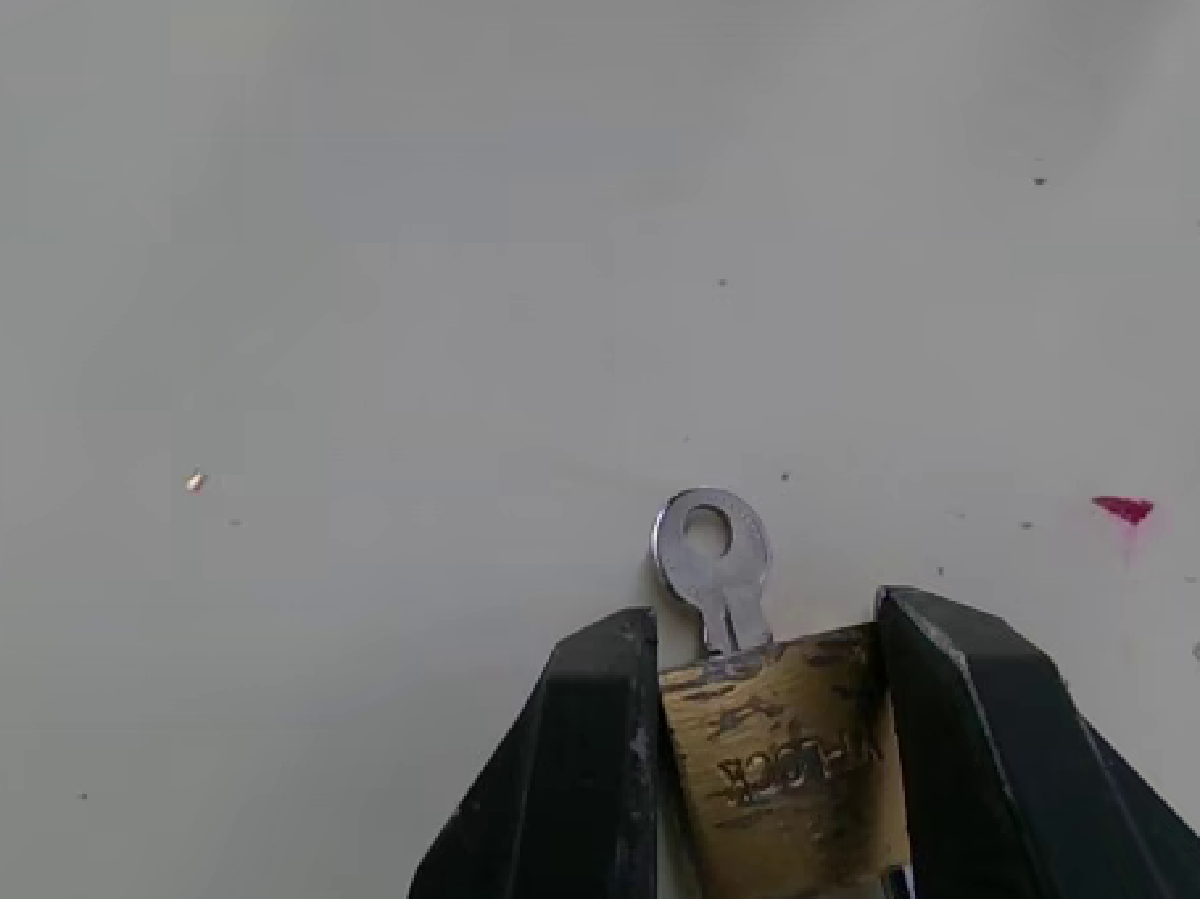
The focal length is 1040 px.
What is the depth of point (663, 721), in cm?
9.7
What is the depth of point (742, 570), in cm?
10.6
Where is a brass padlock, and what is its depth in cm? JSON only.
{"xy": [784, 802], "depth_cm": 9.5}
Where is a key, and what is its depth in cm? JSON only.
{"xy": [716, 565], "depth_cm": 10.6}
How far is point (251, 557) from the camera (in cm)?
10.5
